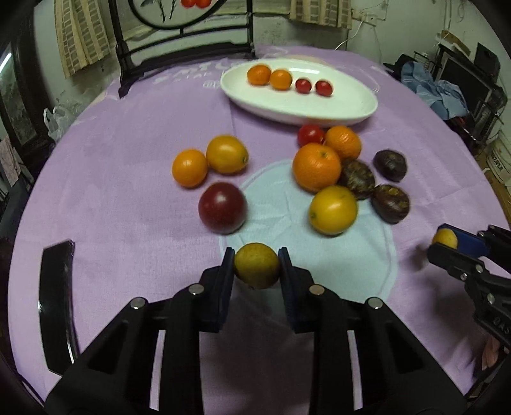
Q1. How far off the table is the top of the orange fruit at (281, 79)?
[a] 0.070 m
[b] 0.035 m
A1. [b]

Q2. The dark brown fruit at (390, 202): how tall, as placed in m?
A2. 0.021 m

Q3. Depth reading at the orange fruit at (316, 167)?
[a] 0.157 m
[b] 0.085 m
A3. [a]

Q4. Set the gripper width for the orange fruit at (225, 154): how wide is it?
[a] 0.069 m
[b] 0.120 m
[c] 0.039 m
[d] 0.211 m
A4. [c]

